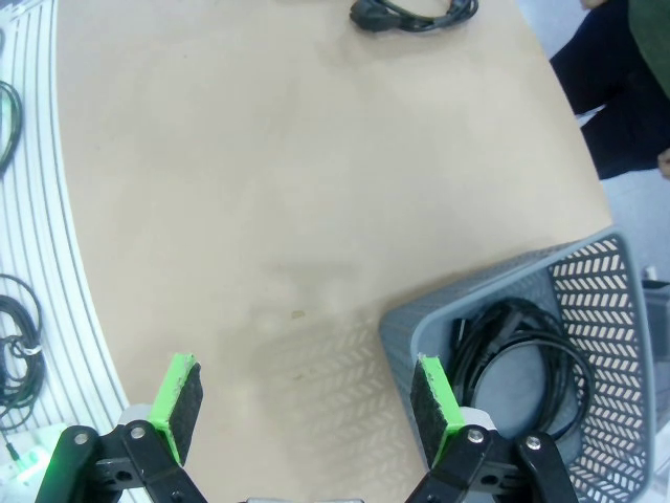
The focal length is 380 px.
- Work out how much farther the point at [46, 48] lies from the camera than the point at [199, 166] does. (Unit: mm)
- 119 mm
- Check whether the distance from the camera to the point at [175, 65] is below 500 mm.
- yes
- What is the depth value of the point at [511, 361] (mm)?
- 364 mm
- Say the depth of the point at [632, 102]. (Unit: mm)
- 540 mm
